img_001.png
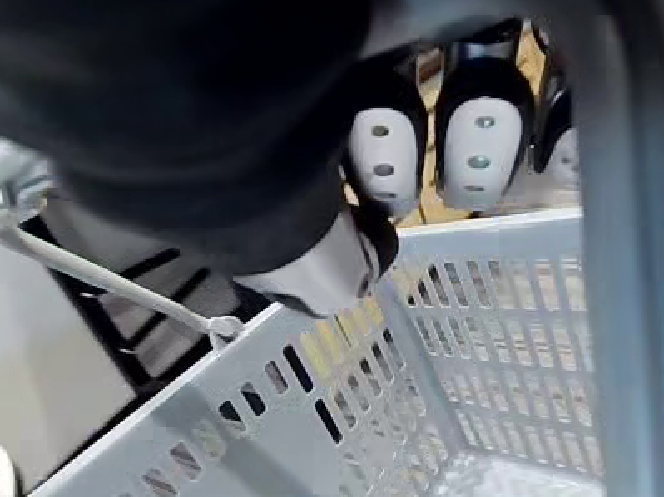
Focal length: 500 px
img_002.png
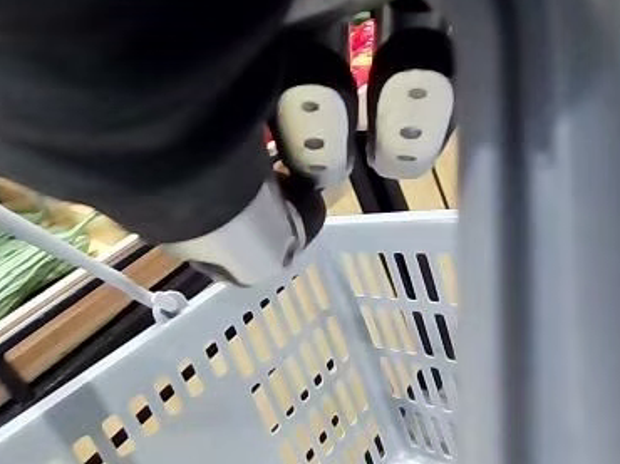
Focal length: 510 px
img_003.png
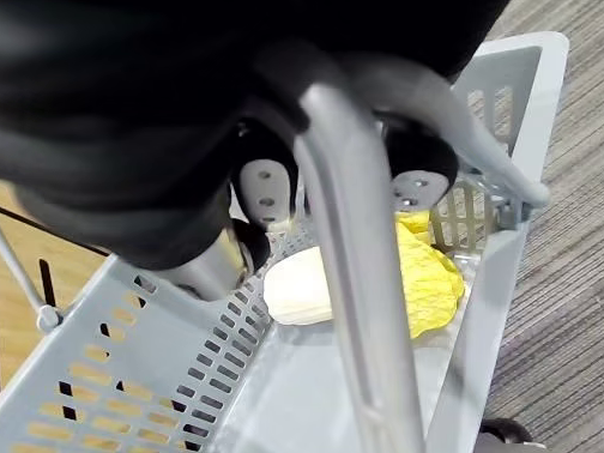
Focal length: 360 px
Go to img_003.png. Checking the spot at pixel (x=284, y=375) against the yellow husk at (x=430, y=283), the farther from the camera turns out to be the spot at pixel (x=284, y=375).
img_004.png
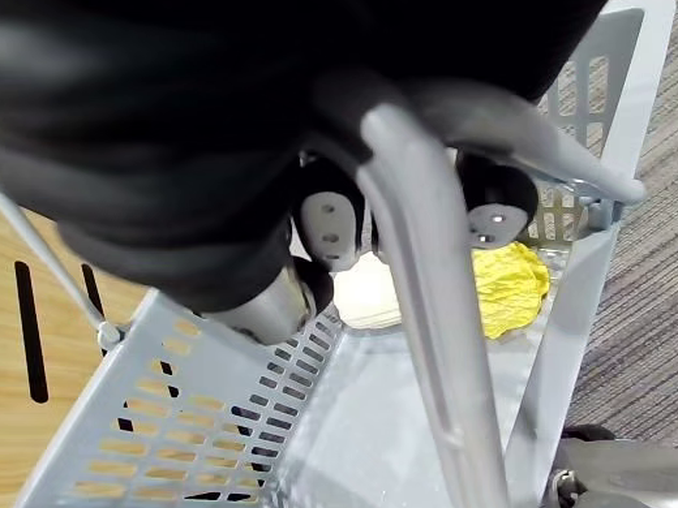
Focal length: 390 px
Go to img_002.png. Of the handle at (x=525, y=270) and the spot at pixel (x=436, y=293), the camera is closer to the handle at (x=525, y=270).
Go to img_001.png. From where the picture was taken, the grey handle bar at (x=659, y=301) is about 4.6 cm away.
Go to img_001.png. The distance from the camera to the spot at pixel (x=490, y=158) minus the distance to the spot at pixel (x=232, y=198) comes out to 2.4 cm.
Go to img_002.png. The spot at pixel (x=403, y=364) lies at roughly 36.0 cm from the camera.
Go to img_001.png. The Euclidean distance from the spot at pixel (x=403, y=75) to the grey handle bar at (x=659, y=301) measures 5.1 cm.
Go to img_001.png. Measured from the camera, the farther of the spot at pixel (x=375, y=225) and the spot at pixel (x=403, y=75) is the spot at pixel (x=375, y=225).
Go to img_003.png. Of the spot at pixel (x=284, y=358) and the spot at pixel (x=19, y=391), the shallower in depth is the spot at pixel (x=19, y=391).
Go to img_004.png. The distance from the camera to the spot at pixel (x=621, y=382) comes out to 50.4 cm.
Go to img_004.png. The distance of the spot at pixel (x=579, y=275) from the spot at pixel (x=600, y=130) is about 11.7 cm.
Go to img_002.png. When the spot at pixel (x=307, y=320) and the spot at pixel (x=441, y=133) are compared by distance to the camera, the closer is the spot at pixel (x=441, y=133).
